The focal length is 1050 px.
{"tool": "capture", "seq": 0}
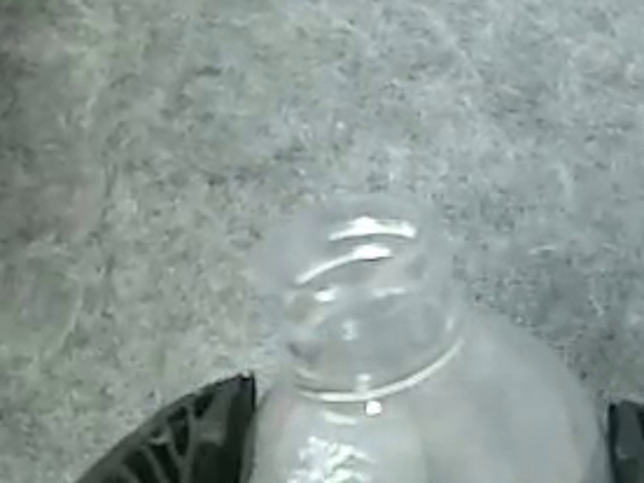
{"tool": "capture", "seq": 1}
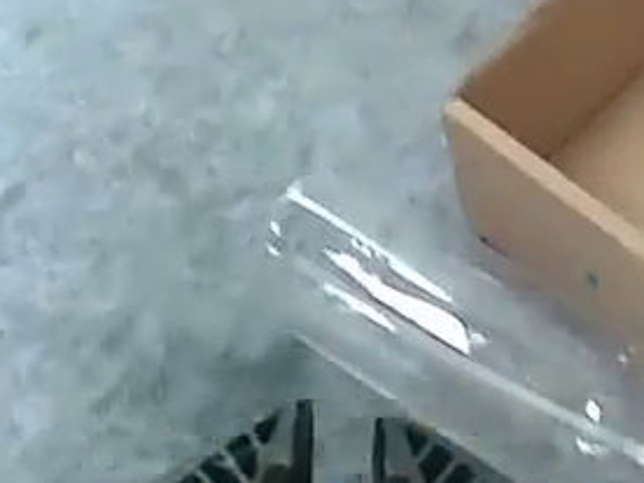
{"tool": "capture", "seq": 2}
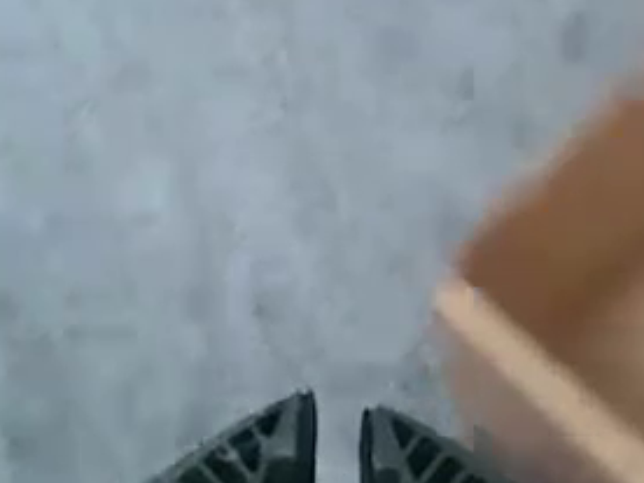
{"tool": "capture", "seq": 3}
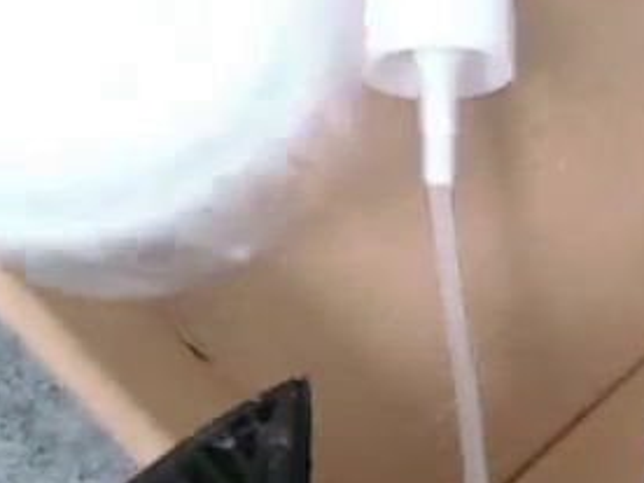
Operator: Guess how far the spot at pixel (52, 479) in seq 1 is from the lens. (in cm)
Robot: 27.6
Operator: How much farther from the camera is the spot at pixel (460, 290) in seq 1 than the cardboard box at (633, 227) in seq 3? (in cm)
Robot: 9.3
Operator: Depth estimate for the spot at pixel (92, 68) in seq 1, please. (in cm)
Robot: 35.3
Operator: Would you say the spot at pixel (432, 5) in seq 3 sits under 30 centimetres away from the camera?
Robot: yes
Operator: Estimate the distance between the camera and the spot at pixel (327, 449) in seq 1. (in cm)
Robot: 26.4
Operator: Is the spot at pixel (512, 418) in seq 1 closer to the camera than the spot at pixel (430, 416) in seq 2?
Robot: no
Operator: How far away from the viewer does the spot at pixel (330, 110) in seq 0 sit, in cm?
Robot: 24.3
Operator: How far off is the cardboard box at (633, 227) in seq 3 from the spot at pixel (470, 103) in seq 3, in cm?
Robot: 3.7
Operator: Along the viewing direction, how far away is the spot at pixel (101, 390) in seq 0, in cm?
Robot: 22.5
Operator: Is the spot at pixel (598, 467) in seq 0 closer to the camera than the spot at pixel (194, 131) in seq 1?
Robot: yes
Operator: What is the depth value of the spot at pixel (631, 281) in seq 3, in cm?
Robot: 18.4
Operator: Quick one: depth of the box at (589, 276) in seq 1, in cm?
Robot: 24.2
